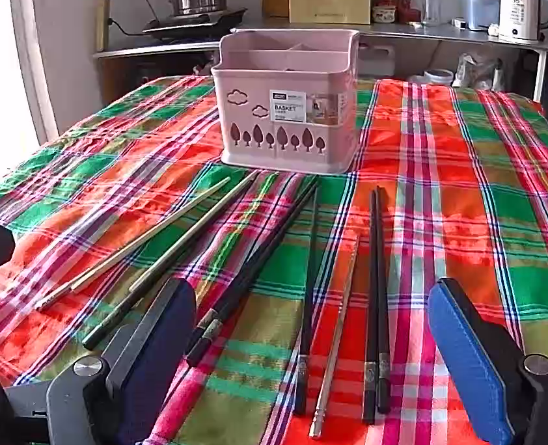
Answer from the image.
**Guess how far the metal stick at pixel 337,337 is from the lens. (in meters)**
~0.245 m.

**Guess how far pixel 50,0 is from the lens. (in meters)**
~1.179 m.

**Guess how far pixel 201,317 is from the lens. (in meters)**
~0.268 m.

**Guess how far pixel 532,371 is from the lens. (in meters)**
~0.067 m.

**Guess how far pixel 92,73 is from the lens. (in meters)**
~1.497 m.

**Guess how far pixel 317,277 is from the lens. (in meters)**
~0.292 m.

